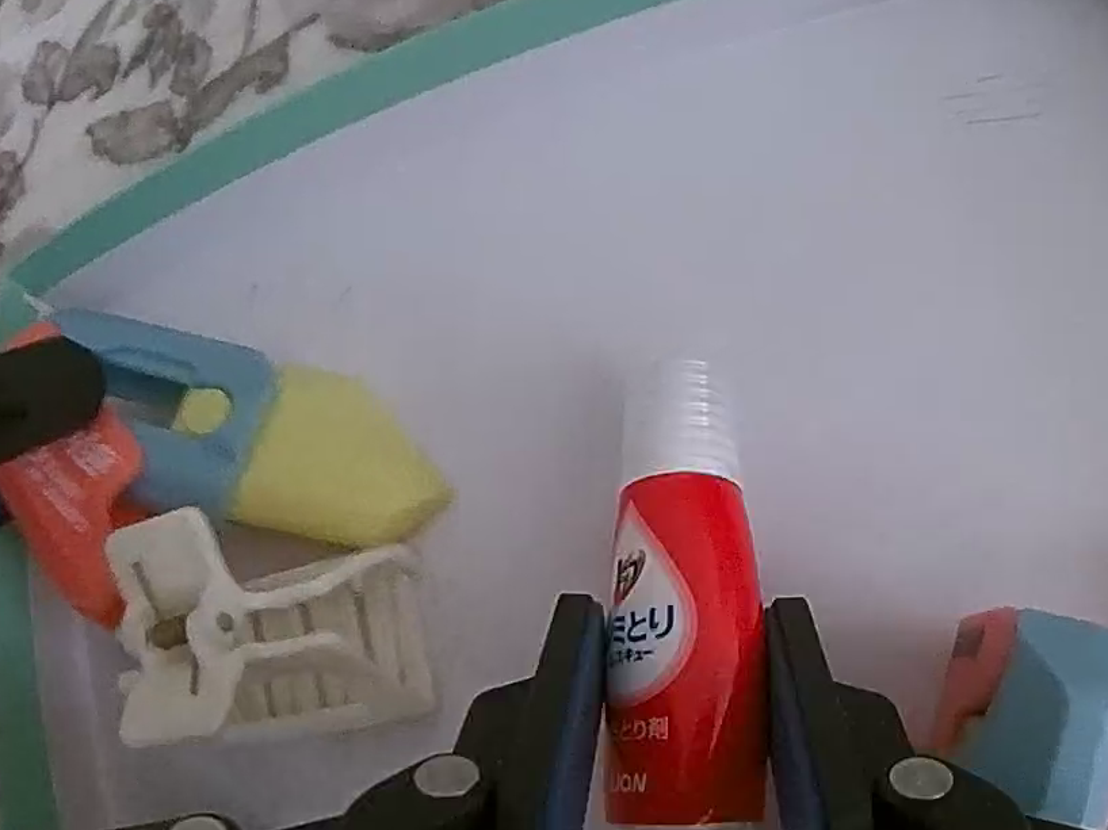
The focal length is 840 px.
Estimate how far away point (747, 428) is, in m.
0.147
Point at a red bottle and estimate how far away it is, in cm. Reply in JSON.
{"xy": [683, 672], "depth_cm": 10.3}
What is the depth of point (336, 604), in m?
0.128
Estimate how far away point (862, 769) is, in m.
0.080
